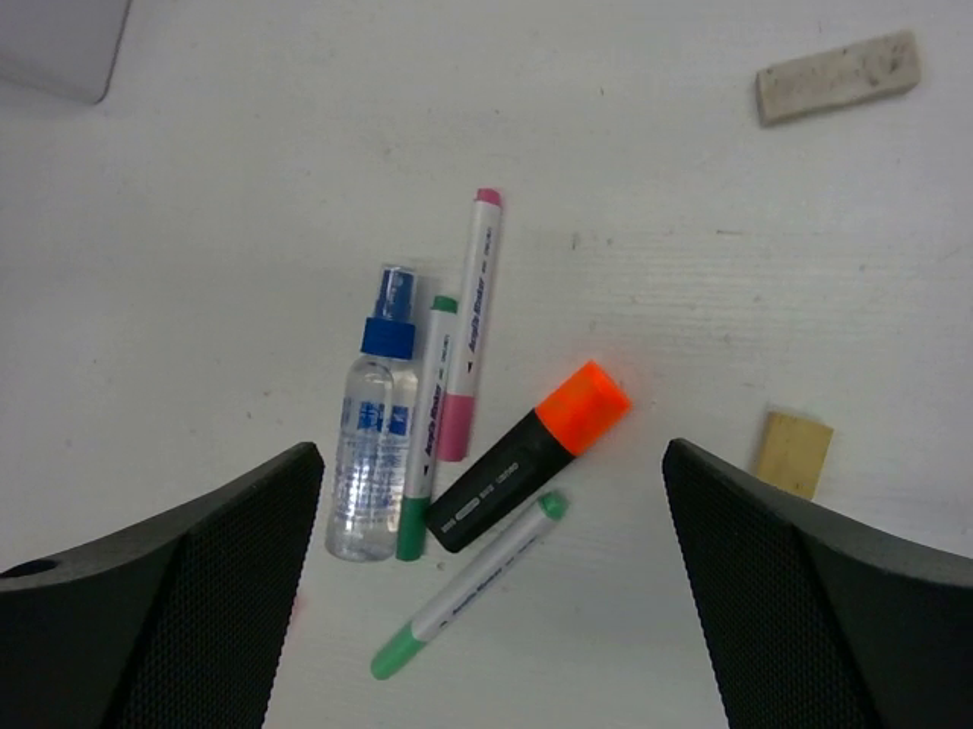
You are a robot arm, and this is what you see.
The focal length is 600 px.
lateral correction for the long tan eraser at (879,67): right
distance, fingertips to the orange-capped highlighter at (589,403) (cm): 10
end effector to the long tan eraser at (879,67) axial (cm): 15
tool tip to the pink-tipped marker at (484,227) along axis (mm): 137
